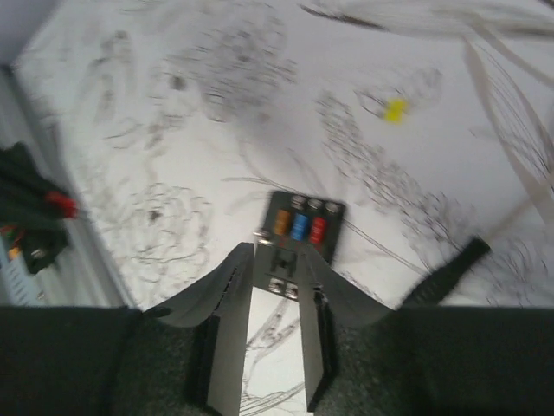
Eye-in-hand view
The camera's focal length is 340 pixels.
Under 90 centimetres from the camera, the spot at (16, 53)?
yes
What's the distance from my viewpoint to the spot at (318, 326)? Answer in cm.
Roughly 7.9 centimetres.
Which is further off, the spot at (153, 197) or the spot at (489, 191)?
The farther one is the spot at (153, 197).
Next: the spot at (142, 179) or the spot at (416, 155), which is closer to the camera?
The spot at (416, 155) is in front.
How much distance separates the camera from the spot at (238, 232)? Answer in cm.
Around 31.4 centimetres.
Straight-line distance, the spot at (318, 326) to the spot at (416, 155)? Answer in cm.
Straight line: 21.8 centimetres.
